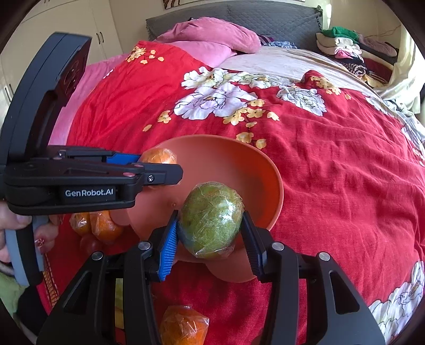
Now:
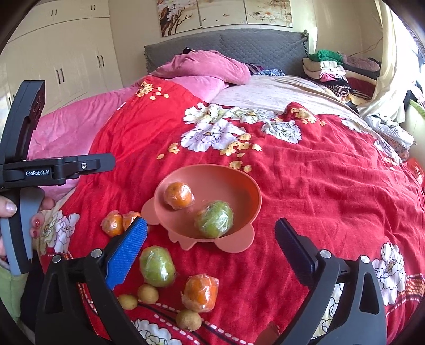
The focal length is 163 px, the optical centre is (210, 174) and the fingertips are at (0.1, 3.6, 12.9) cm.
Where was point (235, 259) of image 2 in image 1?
[237, 290]
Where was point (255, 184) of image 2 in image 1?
[273, 167]
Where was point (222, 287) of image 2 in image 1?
[214, 323]
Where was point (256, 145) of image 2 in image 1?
[272, 113]
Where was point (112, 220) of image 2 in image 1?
[78, 215]
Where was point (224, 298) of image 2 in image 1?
[216, 337]
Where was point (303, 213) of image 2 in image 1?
[337, 216]
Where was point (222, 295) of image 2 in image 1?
[213, 332]
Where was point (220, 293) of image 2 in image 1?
[211, 330]
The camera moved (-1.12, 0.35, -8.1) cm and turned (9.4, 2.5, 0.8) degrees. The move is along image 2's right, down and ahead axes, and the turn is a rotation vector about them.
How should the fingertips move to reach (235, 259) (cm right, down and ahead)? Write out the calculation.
Match in image 1: (237, 290)
Lens distortion: too large to triangulate
Depth ≈ 16.3 cm
Right of the camera ≈ 2.8 cm
Down from the camera ≈ 9.5 cm
Offset = (right, down, depth) - fingertips = (2.8, 9.5, 16.3) - (0.1, 3.6, 12.9) = (2.7, 5.9, 3.4) cm
If I closed now, would that point be between the fingertips? no
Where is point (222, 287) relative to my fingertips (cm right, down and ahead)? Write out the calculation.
Match in image 1: (214, 323)
Lens distortion: too large to triangulate
Depth ≈ 14.6 cm
Right of the camera ≈ 1.3 cm
Down from the camera ≈ 12.2 cm
Offset = (right, down, depth) - fingertips = (1.3, 12.2, 14.6) - (0.1, 3.6, 12.9) = (1.2, 8.6, 1.7) cm
If I closed now, would that point be between the fingertips? no
